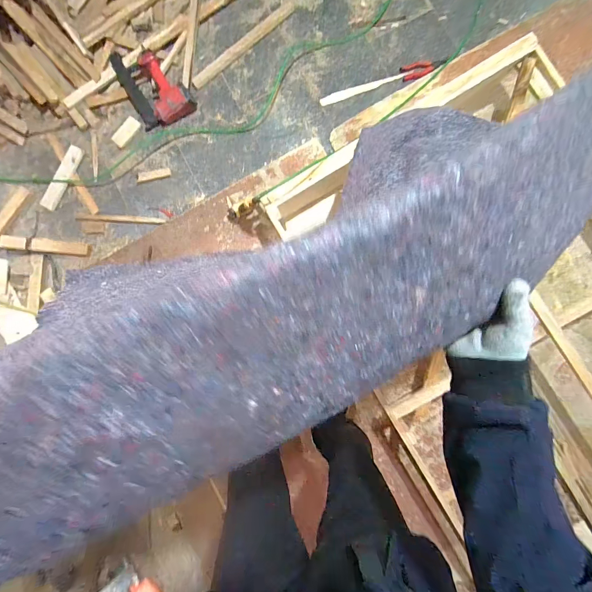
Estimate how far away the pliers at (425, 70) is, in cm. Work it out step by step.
Edge pixels: (400, 73), (446, 60)
True size across the line of sight ≈ 20.8 cm
Size in pixels = sqrt((446 - 400)^2 + (73 - 60)^2) = 48 px
Focal length ≈ 310 px
Distance = focal length * true size / size in pixels = 310 * 20.8 / 48 = 134.3 cm
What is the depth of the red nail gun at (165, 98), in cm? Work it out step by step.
Edge pixels: (114, 51), (158, 126)
True size across the line of sight ≈ 36.5 cm
Size in pixels = sqrt((158 - 114)^2 + (126 - 51)^2) = 87 px
Distance = focal length * true size / size in pixels = 310 * 36.5 / 87 = 130.1 cm
